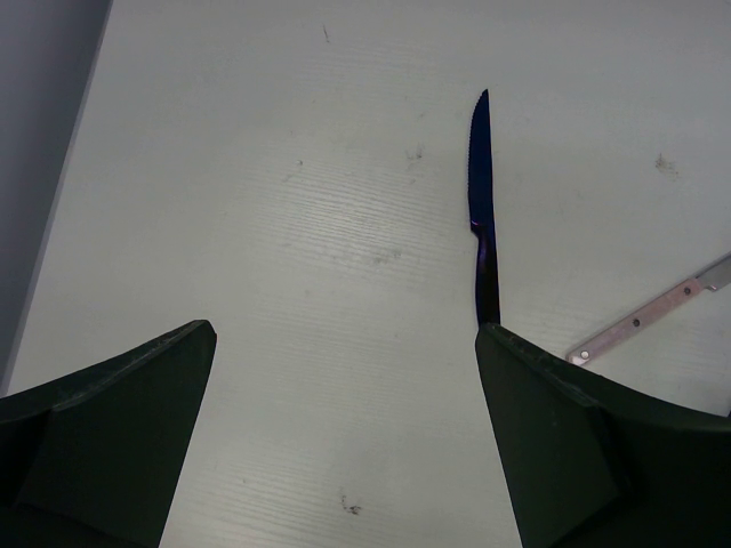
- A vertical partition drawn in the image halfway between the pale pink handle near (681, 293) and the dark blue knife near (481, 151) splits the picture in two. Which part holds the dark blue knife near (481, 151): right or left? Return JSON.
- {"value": "left"}
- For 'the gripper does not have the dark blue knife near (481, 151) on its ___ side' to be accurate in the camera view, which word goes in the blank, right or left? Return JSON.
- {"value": "left"}
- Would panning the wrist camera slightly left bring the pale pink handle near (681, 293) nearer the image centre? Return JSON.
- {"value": "no"}
